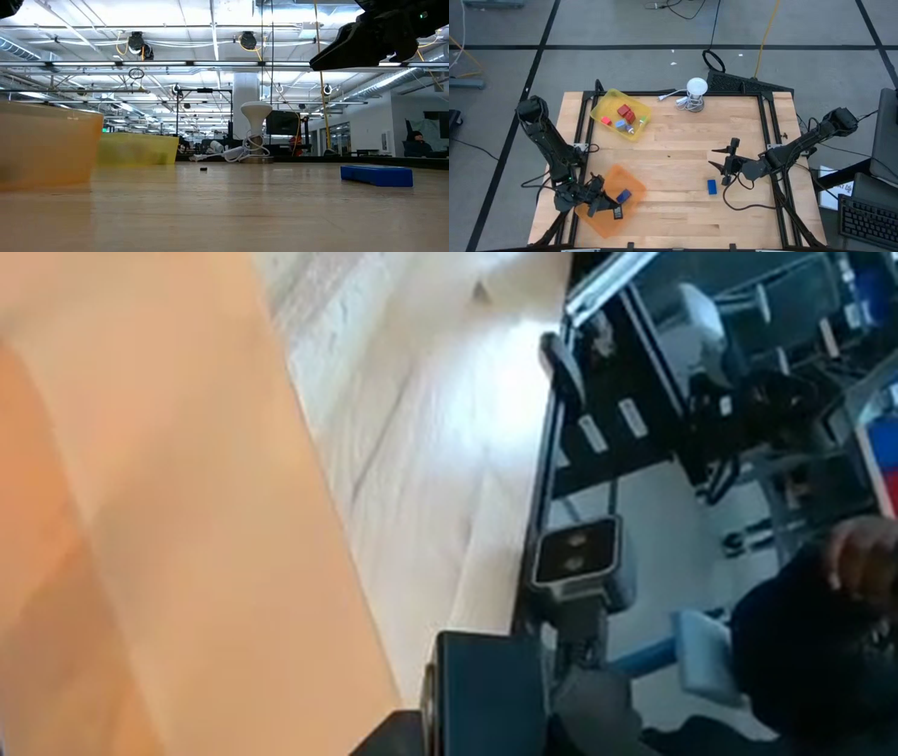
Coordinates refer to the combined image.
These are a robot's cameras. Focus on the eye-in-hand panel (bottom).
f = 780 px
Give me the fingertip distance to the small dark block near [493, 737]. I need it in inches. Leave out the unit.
0.4
